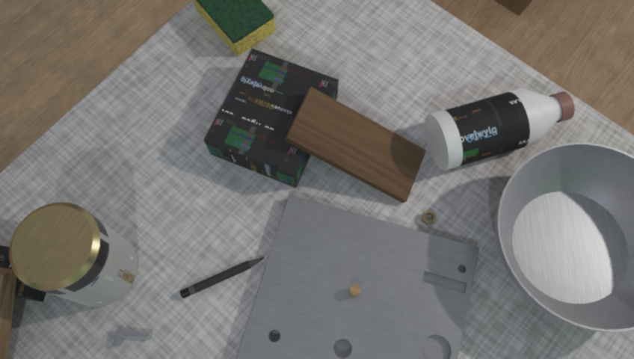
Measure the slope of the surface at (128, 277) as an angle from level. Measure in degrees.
90 degrees
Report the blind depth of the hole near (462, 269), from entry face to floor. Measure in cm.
0.8 cm
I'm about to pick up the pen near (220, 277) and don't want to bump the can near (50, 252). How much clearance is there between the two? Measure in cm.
4.7 cm
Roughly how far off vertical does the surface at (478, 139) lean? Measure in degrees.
53 degrees
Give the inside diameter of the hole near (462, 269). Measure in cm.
0.8 cm
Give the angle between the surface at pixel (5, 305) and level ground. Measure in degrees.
90 degrees
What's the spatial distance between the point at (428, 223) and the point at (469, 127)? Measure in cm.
10.4 cm
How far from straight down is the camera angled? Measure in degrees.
20 degrees
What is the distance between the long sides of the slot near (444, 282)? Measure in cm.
1.1 cm
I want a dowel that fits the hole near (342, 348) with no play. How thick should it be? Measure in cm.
1.7 cm
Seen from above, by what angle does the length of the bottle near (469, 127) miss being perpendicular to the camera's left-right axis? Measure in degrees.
74 degrees
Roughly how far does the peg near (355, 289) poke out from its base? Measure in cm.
1.2 cm
